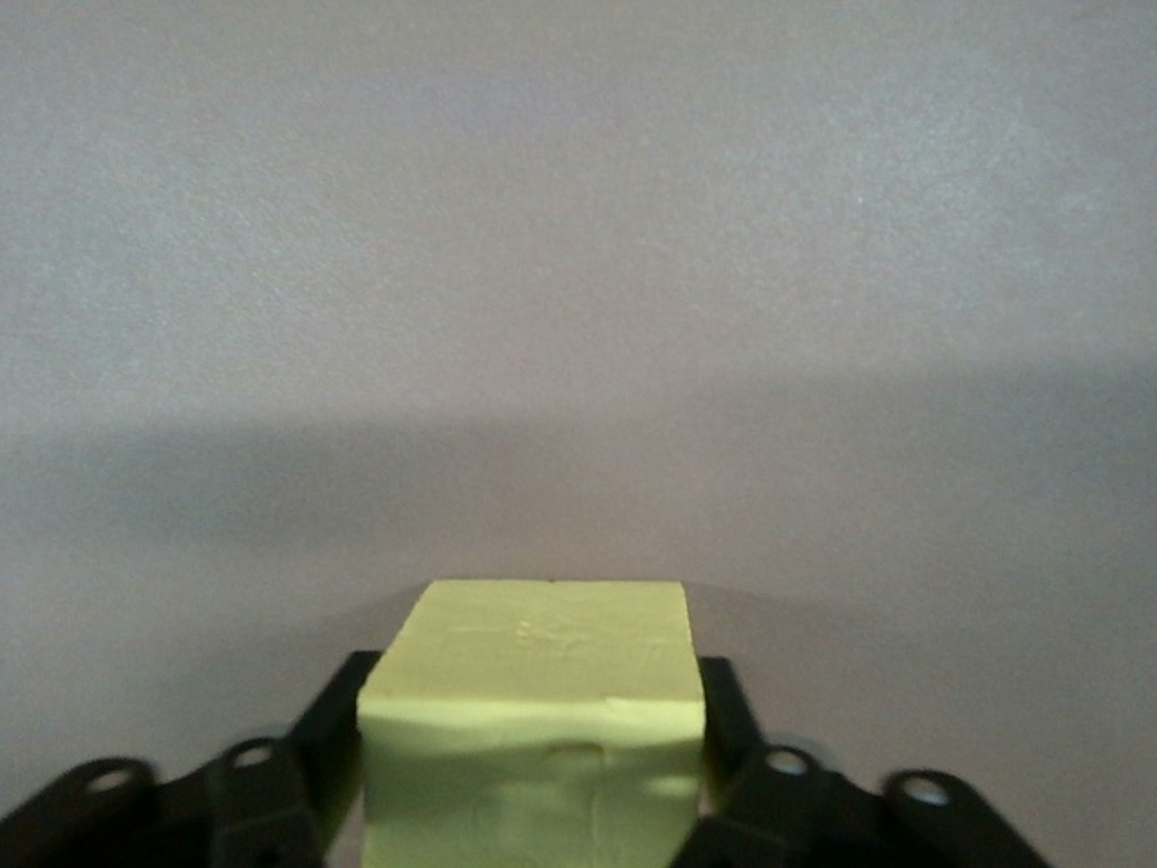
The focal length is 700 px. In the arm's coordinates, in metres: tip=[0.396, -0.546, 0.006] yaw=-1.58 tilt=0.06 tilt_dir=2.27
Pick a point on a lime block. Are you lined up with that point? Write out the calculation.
Lime block: pixel (528, 707)
Spot straight below the gripper: (540, 706)
Gap right in the picture ≈ 0.004 m
Gap up in the picture ≈ 0.023 m
Picture right, in the arm's axes = (cos(yaw), sin(yaw)) = (cos(-1.58), sin(-1.58)) = (-0.009, -1.000)
Picture up, in the arm's axes = (-sin(yaw), cos(yaw)) = (1.000, -0.009)
Move = gap right × picture right + gap up × picture up = 0.004 × (-0.009, -1.000) + 0.023 × (1.000, -0.009) = (0.023, -0.004) m
Target = tip + move = (0.396, -0.546) + (0.023, -0.004) = (0.419, -0.550) m
Length of the move = √(0.023² + (-0.004)²) = 0.023 m
Lined up (within 0.02 m)? 0.023 ≥ 0.02, so no
